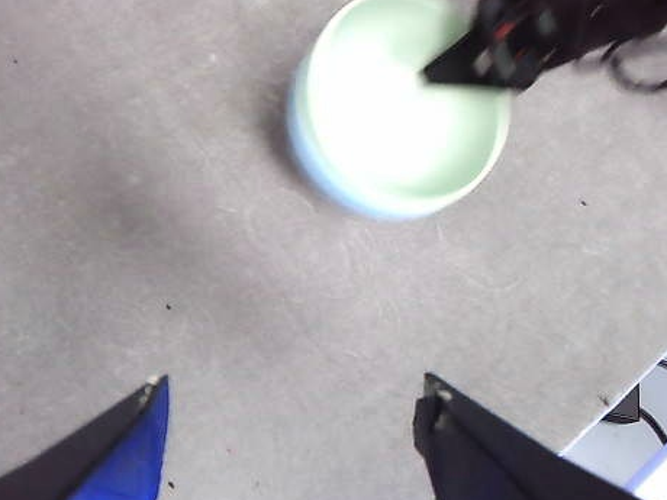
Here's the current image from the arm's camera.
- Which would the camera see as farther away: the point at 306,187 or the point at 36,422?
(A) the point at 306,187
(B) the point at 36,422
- A
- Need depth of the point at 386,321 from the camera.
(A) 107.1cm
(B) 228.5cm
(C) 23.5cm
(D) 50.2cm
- D
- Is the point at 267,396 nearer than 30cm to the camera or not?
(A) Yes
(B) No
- B
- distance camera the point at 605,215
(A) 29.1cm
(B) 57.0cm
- B
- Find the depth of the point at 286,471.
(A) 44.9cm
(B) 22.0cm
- A
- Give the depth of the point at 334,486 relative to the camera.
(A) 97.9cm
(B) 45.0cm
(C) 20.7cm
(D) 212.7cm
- B
